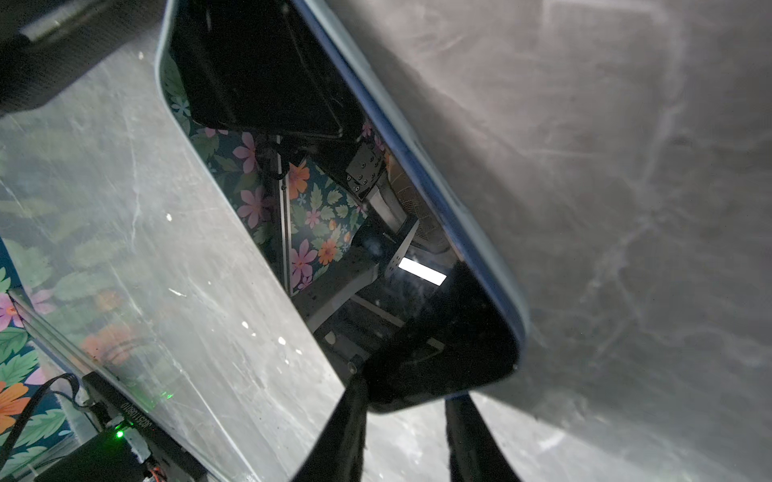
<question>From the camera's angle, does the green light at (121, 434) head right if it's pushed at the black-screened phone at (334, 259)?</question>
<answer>yes</answer>
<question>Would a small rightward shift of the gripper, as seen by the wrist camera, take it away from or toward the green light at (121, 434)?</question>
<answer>away from</answer>
